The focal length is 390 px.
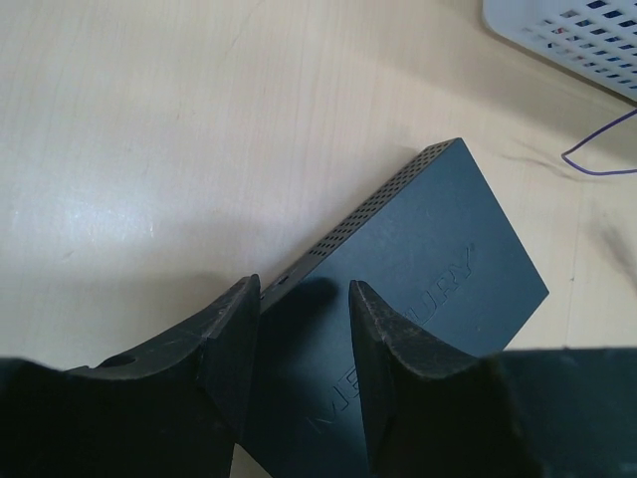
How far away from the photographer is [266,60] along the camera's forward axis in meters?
0.176

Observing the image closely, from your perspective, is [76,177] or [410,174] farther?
[410,174]

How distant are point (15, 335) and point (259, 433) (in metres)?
0.096

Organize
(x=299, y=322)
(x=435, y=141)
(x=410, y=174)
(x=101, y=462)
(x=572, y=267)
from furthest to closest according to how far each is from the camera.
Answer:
(x=572, y=267), (x=435, y=141), (x=410, y=174), (x=299, y=322), (x=101, y=462)

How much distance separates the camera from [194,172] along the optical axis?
0.539ft

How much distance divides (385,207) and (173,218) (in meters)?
0.088

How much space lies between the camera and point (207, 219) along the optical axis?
0.544 feet

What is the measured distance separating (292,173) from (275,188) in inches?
0.42

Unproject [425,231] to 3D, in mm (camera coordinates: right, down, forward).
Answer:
(45, -6, 168)

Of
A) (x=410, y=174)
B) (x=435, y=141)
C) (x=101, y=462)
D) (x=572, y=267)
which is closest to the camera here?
(x=101, y=462)

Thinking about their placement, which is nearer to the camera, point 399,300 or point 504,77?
point 399,300

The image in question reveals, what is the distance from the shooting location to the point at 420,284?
166 mm

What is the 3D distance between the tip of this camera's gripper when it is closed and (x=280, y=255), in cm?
3.2

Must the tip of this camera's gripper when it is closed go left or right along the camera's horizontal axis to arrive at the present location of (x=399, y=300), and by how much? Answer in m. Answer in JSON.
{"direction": "right", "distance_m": 0.039}

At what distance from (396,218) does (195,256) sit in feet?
0.282

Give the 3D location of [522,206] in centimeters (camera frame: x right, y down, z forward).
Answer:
(11.9, -2.2, 22.9)

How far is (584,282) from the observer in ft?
0.812

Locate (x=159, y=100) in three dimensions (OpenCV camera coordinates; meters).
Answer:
(-0.067, -0.060, 0.160)

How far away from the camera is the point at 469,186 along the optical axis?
17.8 cm

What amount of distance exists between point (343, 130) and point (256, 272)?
0.080 m

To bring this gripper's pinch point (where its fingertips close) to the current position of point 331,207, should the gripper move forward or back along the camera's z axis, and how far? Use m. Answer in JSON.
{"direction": "forward", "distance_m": 0.037}

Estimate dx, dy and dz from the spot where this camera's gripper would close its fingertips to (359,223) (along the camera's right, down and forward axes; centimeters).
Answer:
(2.2, -2.5, 1.3)

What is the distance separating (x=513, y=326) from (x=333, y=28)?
169mm

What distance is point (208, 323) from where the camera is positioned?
0.326 feet

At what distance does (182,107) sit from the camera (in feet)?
0.535

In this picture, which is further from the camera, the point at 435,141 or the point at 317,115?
the point at 435,141

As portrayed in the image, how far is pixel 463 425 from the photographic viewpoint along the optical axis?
0.038 metres
